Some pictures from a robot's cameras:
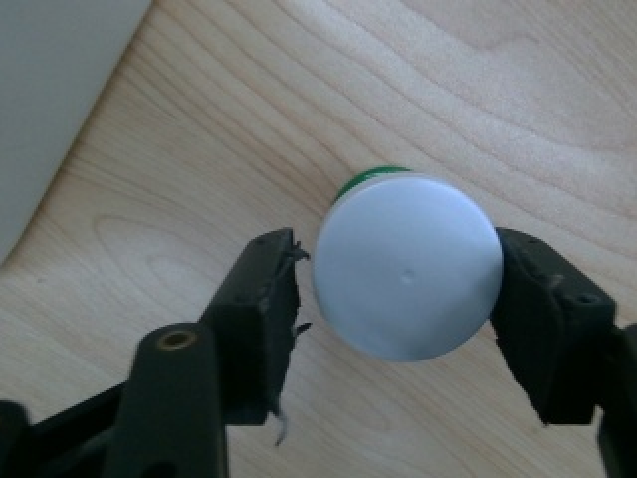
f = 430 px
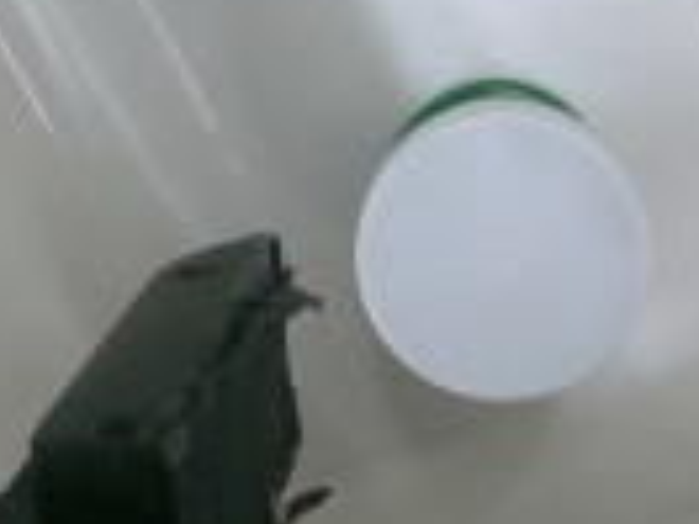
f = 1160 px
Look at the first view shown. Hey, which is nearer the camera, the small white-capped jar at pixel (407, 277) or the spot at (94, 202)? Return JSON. {"value": "small white-capped jar at pixel (407, 277)"}
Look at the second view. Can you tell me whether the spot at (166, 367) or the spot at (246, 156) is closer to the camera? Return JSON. {"value": "spot at (166, 367)"}
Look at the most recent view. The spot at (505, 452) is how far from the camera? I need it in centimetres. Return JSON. {"value_cm": 21.4}
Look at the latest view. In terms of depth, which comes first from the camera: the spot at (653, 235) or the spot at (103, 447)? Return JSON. {"value": "spot at (103, 447)"}
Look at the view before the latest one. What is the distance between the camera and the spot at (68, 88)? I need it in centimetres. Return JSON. {"value_cm": 12.0}
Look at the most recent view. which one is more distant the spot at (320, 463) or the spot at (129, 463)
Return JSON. {"value": "spot at (320, 463)"}
